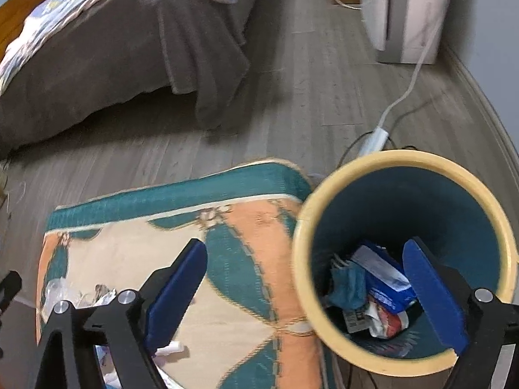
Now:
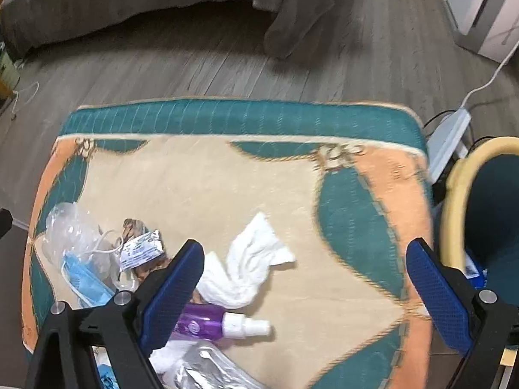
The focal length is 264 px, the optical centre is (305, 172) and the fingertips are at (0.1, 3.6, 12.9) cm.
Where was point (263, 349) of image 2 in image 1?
[182, 364]
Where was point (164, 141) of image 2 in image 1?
[110, 227]
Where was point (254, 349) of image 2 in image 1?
[178, 364]
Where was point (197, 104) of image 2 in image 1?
[126, 196]
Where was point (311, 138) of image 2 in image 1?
[195, 207]
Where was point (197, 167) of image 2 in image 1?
[132, 242]
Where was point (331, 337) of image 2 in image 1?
[223, 352]
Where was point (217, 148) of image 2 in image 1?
[142, 227]
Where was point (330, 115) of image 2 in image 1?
[208, 185]
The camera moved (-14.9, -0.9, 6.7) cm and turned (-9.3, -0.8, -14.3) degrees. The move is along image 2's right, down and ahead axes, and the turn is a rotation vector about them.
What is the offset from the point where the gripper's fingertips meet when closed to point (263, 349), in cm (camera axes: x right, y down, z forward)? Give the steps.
Match in image 1: (182, 364)
Lens distortion: too large to triangulate
Depth by eye ≈ 18.8 cm
Right of the camera ≈ -3.6 cm
Down from the camera ≈ 15.3 cm
From the fingertips = (right, down, depth) - fingertips = (-3.6, 15.3, 18.8) - (0.1, 3.6, 12.9) = (-3.7, 11.7, 5.9) cm
If I closed now, would that point be between the fingertips? no
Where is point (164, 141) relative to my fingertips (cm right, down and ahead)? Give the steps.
Match in image 1: (110, 227)
Lens distortion: too large to triangulate
Depth by eye ≈ 27.0 cm
Right of the camera ≈ -16.1 cm
Down from the camera ≈ -3.6 cm
From the fingertips = (right, down, depth) - fingertips = (-16.1, -3.6, 27.0) - (0.1, 3.6, 12.9) = (-16.2, -7.2, 14.1) cm
If I closed now, would that point be between the fingertips? no
